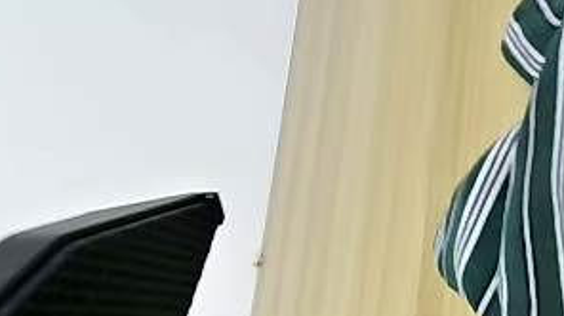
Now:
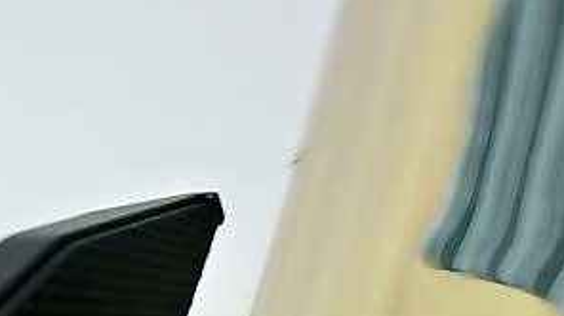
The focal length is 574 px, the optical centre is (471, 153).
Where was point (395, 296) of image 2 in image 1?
out of view
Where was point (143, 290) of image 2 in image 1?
on the gripper
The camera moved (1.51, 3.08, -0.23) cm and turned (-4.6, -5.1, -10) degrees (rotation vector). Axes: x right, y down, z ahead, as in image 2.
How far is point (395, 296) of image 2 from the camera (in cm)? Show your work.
Same point in image 1: out of view, so can't triangulate
Depth ≈ 31.3 cm
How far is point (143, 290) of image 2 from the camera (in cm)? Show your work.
Same point in image 1: it moves with the camera, so can't triangulate
Depth ≈ 7.6 cm
